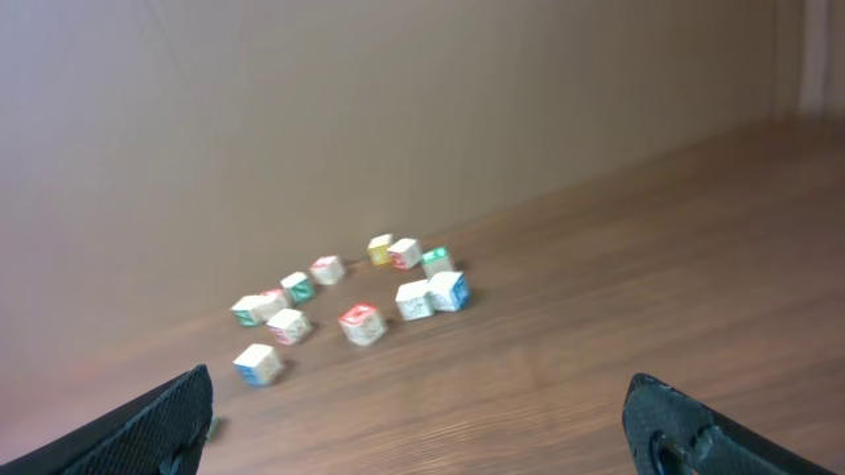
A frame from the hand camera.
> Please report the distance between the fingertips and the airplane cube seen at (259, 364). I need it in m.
0.397 m.
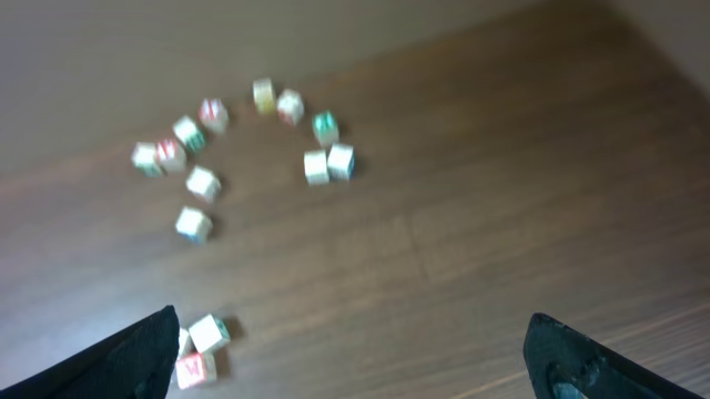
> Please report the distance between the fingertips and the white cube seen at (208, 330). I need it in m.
0.372 m.
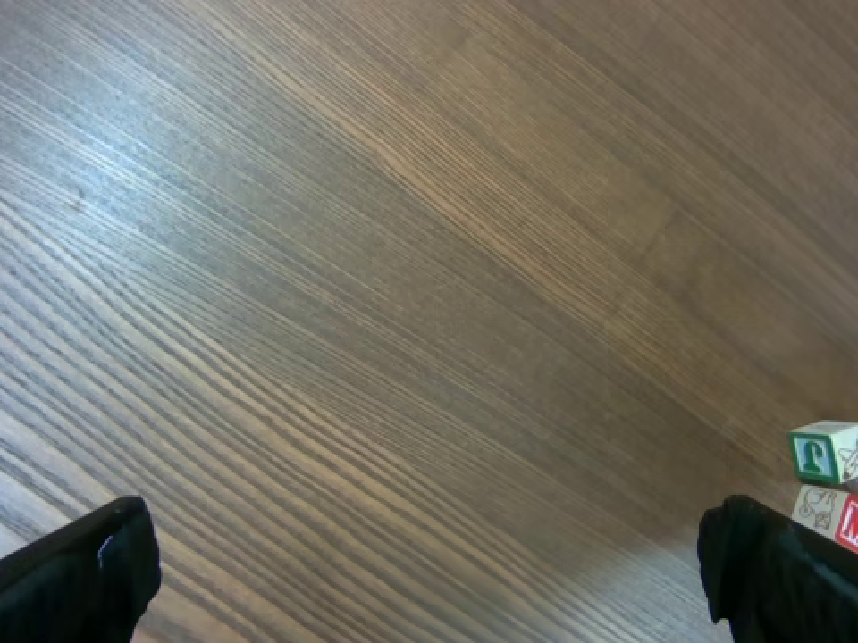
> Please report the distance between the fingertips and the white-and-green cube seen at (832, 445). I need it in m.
0.346 m.
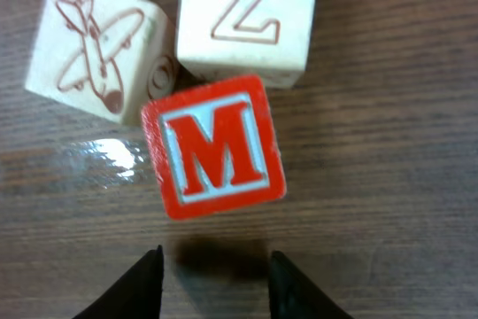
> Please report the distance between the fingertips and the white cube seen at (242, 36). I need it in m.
0.069 m.
